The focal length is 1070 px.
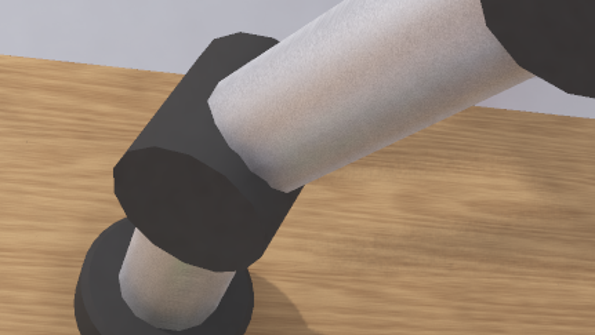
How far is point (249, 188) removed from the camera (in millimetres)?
443

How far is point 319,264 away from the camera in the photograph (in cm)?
67.2

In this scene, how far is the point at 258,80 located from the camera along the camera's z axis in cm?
43.1

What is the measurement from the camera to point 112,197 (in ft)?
2.14

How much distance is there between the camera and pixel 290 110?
416 millimetres

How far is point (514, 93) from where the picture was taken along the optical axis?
1.97m

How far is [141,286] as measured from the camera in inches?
21.73

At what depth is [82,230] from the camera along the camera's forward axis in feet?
2.08
